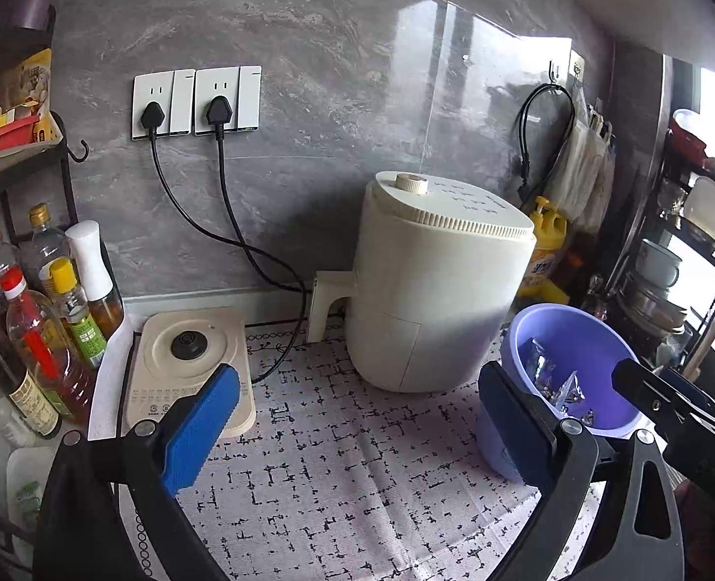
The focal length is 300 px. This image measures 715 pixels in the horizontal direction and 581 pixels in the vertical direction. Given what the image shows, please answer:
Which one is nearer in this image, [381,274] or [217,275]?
[381,274]

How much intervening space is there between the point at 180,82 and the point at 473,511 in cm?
61.9

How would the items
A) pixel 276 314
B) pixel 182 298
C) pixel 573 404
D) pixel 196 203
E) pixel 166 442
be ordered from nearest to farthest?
pixel 166 442
pixel 573 404
pixel 196 203
pixel 182 298
pixel 276 314

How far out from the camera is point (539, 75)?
1.338 ft

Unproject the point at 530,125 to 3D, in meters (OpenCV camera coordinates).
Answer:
(0.350, -0.329, 0.470)

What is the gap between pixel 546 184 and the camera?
0.55m

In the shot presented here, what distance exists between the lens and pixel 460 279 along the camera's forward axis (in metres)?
0.29

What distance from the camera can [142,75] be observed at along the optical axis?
0.755ft

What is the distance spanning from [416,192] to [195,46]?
1.115 feet

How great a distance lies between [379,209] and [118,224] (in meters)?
0.37

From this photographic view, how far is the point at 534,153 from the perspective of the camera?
50.9 cm

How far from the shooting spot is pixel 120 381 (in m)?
0.32

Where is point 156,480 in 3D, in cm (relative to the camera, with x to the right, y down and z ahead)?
(-4.8, 4.6, 5.0)

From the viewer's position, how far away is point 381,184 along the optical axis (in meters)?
0.33

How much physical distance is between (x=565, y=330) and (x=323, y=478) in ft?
1.15

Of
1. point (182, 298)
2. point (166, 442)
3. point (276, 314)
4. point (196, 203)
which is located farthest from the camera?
point (276, 314)

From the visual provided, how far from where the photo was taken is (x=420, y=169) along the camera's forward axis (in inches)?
18.12

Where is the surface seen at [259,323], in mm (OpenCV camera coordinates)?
(-163, 56, 483)

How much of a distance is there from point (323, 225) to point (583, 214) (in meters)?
0.62

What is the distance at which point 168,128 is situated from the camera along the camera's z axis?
28.7cm

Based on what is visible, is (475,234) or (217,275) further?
(217,275)

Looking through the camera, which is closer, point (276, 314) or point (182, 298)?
point (182, 298)

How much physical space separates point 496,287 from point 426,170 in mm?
254
